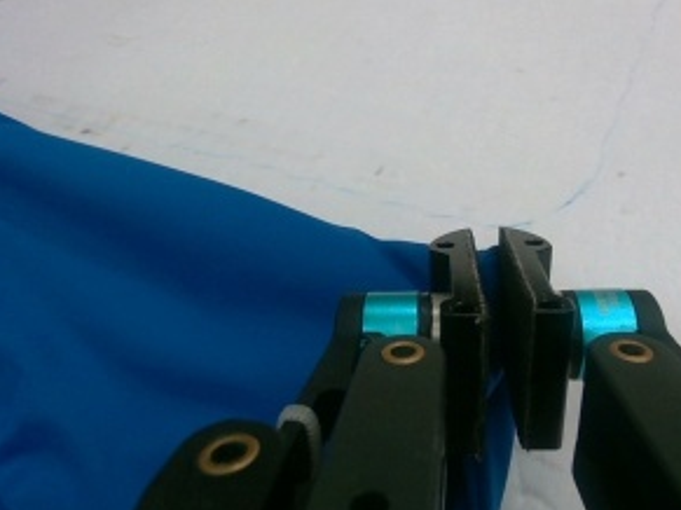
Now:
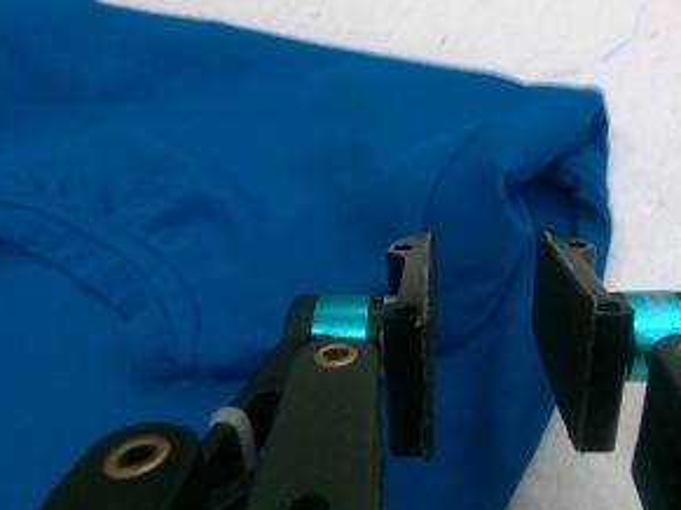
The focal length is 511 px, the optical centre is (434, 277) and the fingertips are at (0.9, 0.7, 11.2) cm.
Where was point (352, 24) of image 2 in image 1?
[279, 139]
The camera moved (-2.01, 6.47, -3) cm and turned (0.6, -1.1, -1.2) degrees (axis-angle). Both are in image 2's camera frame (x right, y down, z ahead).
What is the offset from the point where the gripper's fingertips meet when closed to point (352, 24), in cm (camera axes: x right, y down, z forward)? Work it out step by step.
Same point in image 1: (279, 139)
Lens distortion: small
Corrected for the turn = (279, 139) rotated by (-0.6, 1.1, 1.2) degrees = (293, 142)
Shift in y = 142 - 24 = 118 px
Pixels from centre = 142 - 277 = -135 px
Depth = (focal length × move down - pixels from centre × move ahead) / shift = (511 × 6.47 - (-135) × (-3)) / 118 = (3306.17 - 405) / 118 = 2901.17 / 118 = 24.6 cm
Right of the camera = (x - centre x) × depth / focal length = (352 - 434) × 24.6 / 511 = -3.9 cm
Down from the camera = (y - centre y) × depth / focal length = (24 - 277) × 24.6 / 511 = -12.2 cm
From the fingertips = (right, down, depth) - fingertips = (-3.9, -12.2, 24.6) - (0.9, 0.7, 11.2) = (-4.8, -12.9, 13.4) cm
Is that point where the fingertips would close? no
